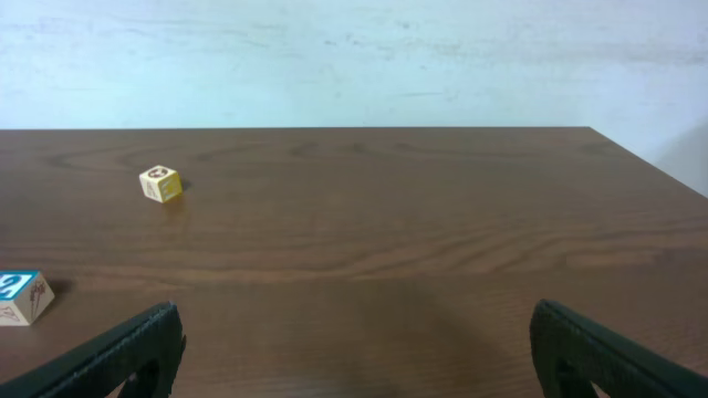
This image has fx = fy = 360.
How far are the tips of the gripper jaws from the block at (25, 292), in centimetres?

31cm

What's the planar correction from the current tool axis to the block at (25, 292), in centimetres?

left by 25cm, then down by 11cm

